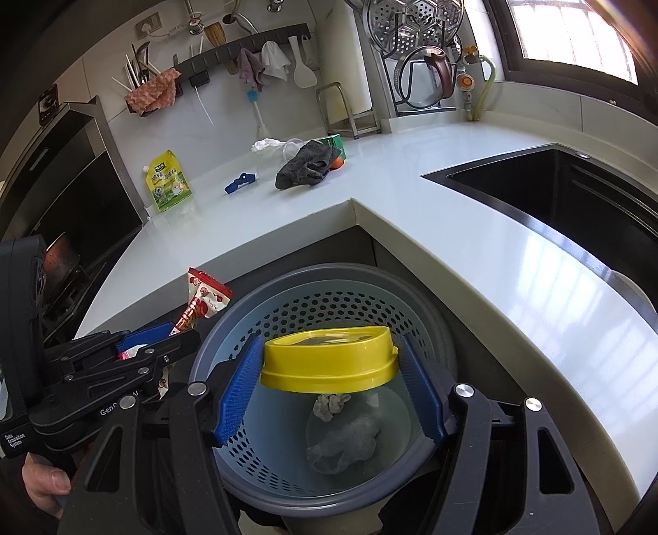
Operator: At what distance from the camera does the perforated grey bin located at (398,300) appear?
(A) 48.7 centimetres
(B) 91.8 centimetres
(C) 25.8 centimetres
(D) 13.7 centimetres
Robot: (C) 25.8 centimetres
Operator: Which is more close to camera, the yellow lid located at (329,362) or the surface at (173,146)?
(A) the yellow lid located at (329,362)
(B) the surface at (173,146)
Robot: (A) the yellow lid located at (329,362)
Operator: Tell me how far into the scene the surface at (237,237) sits, measured from the camera.
(A) 142.5 centimetres
(B) 83.6 centimetres
(C) 49.1 centimetres
(D) 28.8 centimetres
Robot: (D) 28.8 centimetres
Operator: From where this photo was taken, how far away is the surface at (167,354)?
(A) 20.5 centimetres
(B) 30.7 centimetres
(C) 13.7 centimetres
(D) 9.1 centimetres
Robot: (C) 13.7 centimetres
Operator: How far is the surface at (503,136) from where the picture was taken?
(A) 39.6 centimetres
(B) 17.7 centimetres
(C) 26.4 centimetres
Robot: (A) 39.6 centimetres
Operator: how far away is the surface at (245,474) from the camera in this shot
(A) 7.8 centimetres
(B) 16.9 centimetres
Robot: (B) 16.9 centimetres
